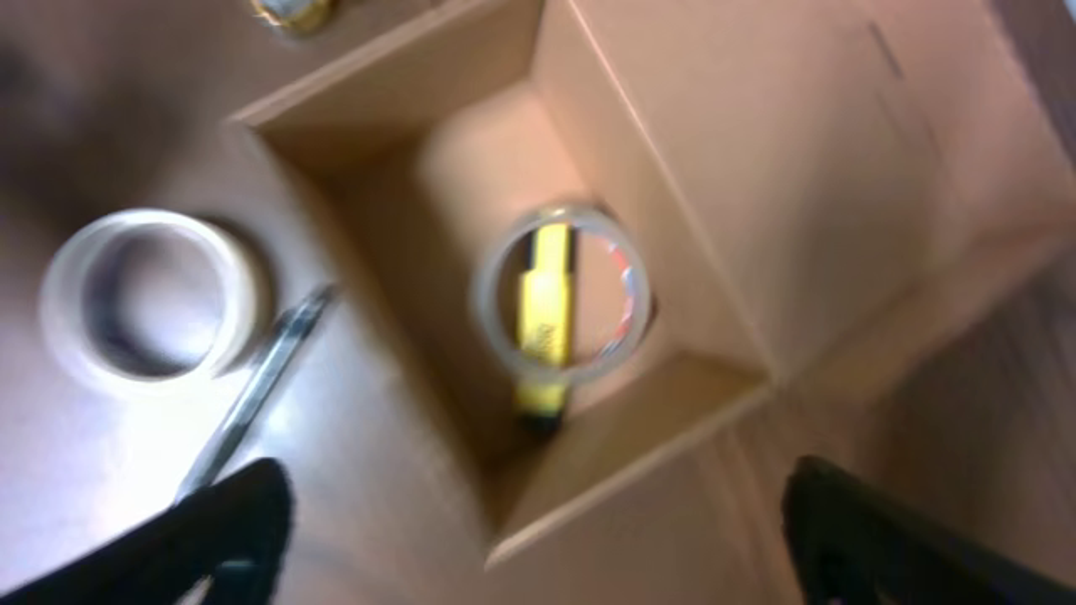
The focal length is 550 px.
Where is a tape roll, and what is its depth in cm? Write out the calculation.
Position in the image: (69, 310)
Edge pixels: (149, 209), (149, 395)
Span in pixels = 395 - 209 = 186 px
True span ≈ 9.2 cm
Depth = focal length * true span / span in pixels = 550 * 9.2 / 186 = 27.2 cm
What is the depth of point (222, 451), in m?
0.294
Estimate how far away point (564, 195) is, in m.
0.306
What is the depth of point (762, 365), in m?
0.222
